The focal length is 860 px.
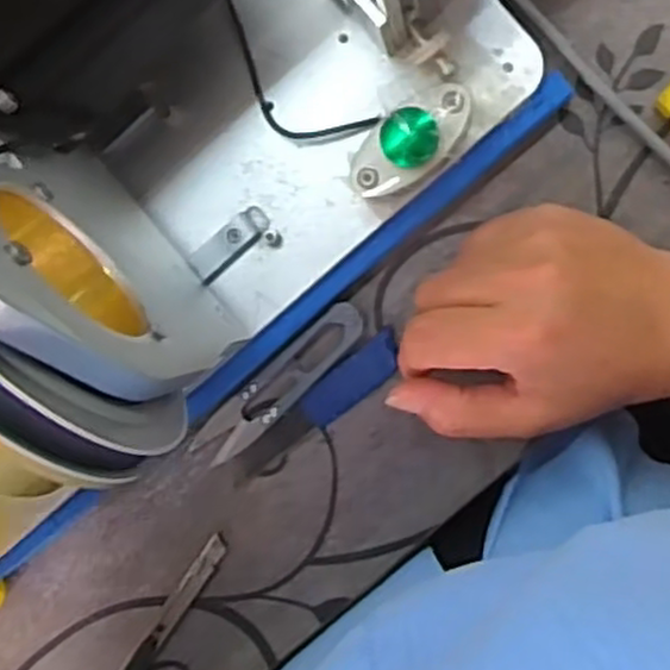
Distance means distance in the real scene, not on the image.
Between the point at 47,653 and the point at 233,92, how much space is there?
29.5 centimetres

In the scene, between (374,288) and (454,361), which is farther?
(374,288)

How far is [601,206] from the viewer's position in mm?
384

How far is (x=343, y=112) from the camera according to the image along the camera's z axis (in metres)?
0.380

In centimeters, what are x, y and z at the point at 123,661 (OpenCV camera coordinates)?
(-10.6, 16.3, 43.2)

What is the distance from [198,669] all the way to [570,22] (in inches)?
13.98

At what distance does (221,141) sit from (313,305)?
83mm

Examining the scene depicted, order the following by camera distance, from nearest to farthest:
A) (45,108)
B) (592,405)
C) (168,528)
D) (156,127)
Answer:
(45,108) < (592,405) < (156,127) < (168,528)

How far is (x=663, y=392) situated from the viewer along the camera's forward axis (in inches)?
13.57

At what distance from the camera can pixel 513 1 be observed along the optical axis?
37.0 centimetres

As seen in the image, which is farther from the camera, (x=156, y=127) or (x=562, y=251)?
(x=156, y=127)

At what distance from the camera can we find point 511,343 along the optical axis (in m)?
0.317

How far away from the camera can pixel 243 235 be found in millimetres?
380

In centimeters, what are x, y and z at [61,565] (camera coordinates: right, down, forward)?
(-13.8, 11.6, 43.7)

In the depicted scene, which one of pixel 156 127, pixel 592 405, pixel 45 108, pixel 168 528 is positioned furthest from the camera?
pixel 168 528

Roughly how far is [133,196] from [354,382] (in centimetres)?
13.1

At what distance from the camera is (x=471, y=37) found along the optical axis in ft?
1.202

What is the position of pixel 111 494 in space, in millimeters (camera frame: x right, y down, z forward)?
(-111, 79, 430)

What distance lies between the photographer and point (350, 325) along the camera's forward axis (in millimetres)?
394

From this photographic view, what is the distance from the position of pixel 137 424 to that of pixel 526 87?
21.7 centimetres

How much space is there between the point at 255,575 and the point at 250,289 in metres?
0.141

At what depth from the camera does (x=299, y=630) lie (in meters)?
0.416

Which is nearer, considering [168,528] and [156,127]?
[156,127]
